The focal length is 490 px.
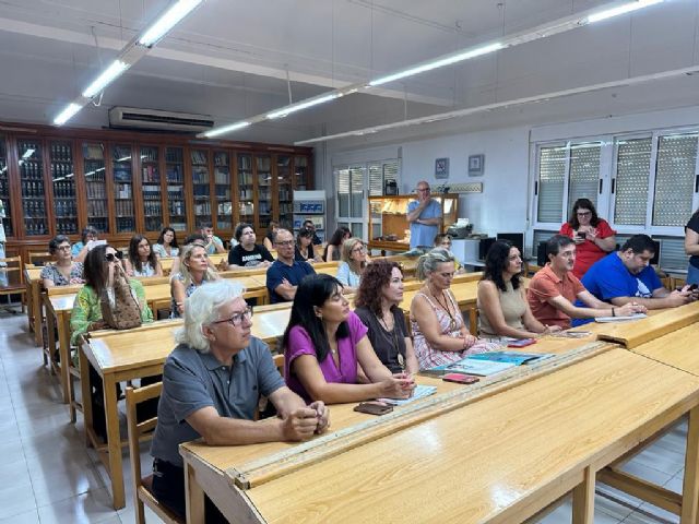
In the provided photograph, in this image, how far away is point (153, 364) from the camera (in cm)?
231

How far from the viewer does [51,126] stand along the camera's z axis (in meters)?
7.61

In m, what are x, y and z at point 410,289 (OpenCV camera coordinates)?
(0.51, 0.24, 4.12)

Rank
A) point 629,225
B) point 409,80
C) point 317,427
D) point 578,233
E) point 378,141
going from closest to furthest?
1. point 317,427
2. point 578,233
3. point 629,225
4. point 409,80
5. point 378,141

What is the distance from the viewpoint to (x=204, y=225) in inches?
351

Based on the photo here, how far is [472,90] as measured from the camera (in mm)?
7488

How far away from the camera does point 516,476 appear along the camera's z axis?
3.76 ft

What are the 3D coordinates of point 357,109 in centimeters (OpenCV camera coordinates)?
(16, -300, 954)

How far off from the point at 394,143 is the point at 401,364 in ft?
22.9

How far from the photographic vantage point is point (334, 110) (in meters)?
10.1

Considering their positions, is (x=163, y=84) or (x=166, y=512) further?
(x=163, y=84)

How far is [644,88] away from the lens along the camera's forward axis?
5.70 metres

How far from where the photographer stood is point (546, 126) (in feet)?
21.8

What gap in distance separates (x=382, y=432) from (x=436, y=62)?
3740 millimetres

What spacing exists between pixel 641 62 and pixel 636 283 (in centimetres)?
361

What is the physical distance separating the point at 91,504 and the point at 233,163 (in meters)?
7.89

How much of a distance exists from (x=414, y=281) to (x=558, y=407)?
9.63ft

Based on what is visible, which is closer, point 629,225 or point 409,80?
point 629,225

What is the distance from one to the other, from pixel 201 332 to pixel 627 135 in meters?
6.15

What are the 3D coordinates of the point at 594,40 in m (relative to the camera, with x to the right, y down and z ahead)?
(3.04, -2.74, 6.02)

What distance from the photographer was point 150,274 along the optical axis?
205 inches

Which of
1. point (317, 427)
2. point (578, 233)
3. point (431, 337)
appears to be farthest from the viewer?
point (578, 233)

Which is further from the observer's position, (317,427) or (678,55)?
(678,55)
